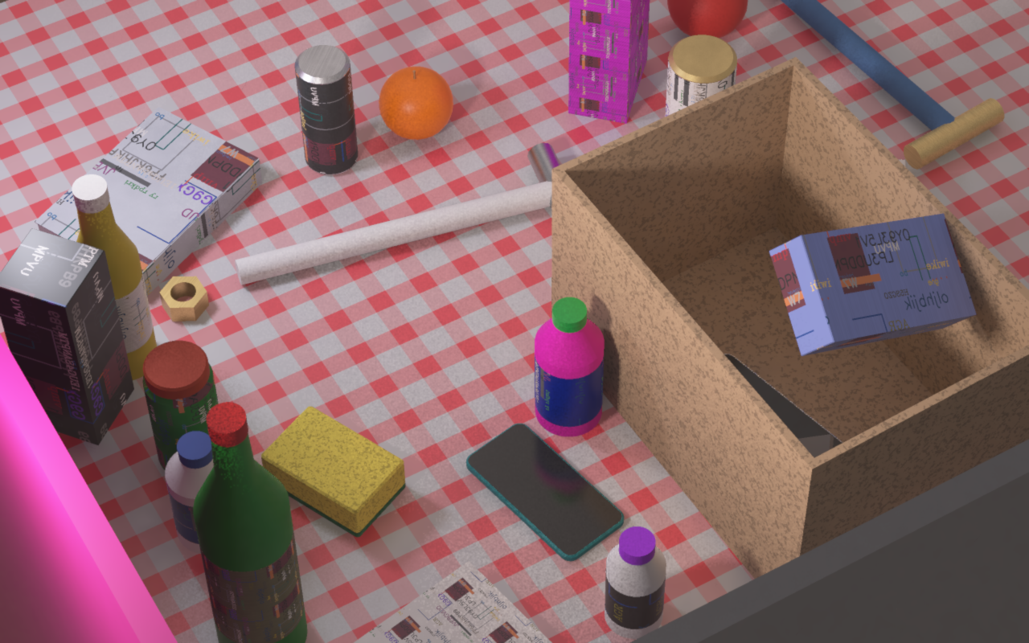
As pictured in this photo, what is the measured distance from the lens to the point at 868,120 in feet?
7.939

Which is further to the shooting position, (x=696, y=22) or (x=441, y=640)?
(x=696, y=22)

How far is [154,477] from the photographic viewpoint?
7.038 feet

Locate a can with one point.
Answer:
(326, 109)

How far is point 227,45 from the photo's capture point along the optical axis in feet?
8.201

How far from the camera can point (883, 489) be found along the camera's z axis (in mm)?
1966

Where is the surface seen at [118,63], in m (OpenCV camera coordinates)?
(-0.410, -0.266, 2.484)

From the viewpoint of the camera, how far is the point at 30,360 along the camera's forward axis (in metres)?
2.104

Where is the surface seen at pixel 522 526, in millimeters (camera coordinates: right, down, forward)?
(7, 180, 2107)

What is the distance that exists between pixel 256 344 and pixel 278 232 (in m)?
0.140

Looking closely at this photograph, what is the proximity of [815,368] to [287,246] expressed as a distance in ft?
1.710

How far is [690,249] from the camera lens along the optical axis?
2271 millimetres

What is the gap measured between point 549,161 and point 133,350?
0.454 m

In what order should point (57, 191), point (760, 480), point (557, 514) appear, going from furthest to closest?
point (57, 191)
point (557, 514)
point (760, 480)

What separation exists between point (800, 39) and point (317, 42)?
502 millimetres

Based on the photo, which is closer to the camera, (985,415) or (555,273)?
(985,415)

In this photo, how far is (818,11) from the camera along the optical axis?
2486mm

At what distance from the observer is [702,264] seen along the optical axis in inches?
90.39

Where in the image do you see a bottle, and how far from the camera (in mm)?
(247, 540), 1871 mm
